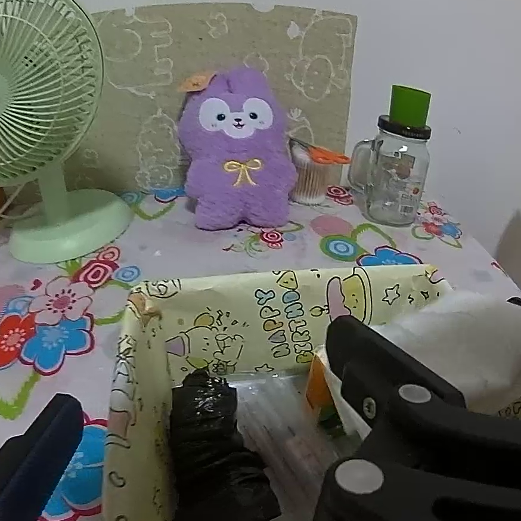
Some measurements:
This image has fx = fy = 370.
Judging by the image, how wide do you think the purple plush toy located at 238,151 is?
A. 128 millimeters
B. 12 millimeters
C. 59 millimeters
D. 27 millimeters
A

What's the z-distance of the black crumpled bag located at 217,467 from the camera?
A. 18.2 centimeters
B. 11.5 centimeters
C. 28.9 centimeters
A

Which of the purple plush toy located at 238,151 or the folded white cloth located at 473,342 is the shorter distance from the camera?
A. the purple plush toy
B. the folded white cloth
B

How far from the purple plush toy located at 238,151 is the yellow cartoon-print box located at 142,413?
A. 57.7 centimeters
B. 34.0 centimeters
B

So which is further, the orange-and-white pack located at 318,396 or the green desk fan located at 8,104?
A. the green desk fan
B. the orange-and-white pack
A

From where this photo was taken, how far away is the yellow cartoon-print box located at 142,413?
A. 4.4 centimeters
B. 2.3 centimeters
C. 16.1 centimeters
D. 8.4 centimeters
C

